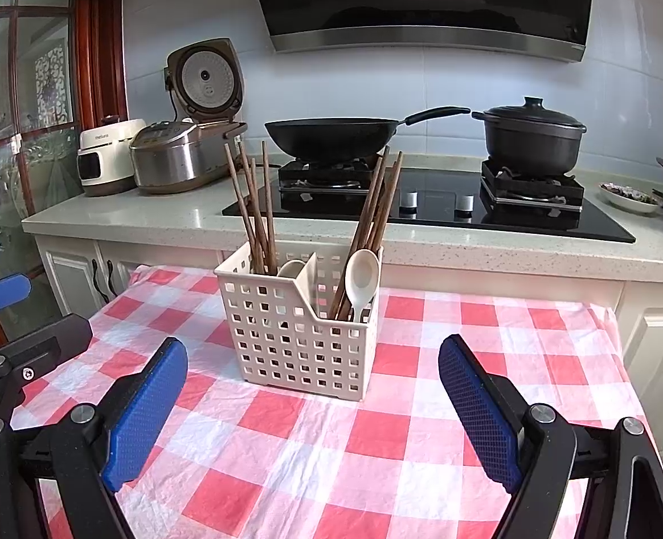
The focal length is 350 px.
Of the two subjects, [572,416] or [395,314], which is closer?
[572,416]

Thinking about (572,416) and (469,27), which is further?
(469,27)

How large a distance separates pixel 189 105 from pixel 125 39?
541mm

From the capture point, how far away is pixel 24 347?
97 mm

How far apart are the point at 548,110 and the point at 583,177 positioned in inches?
17.01

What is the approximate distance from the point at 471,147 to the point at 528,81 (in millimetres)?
284

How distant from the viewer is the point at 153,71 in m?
1.087

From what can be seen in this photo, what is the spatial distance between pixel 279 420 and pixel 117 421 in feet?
0.959

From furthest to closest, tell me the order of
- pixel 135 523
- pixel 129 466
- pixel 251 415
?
pixel 251 415, pixel 135 523, pixel 129 466

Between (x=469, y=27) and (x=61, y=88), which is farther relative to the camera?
(x=61, y=88)

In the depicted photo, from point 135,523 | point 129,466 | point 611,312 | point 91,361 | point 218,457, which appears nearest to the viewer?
point 129,466

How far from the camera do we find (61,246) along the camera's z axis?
2.608ft

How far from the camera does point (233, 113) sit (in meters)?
1.014

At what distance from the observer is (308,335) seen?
0.330 metres

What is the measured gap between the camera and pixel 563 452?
0.202 feet

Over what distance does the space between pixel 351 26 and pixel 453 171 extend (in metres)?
0.488

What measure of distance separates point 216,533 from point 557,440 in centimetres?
27.8

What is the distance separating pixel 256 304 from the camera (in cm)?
32.9

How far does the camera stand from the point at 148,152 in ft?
2.575

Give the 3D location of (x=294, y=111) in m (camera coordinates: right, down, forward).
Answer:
(-0.116, -0.505, 1.046)

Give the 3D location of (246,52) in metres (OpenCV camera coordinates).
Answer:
(-0.277, -0.716, 0.984)

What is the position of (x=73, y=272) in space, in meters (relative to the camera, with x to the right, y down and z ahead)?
(-0.742, 0.019, 0.820)

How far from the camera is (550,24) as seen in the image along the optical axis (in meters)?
0.619
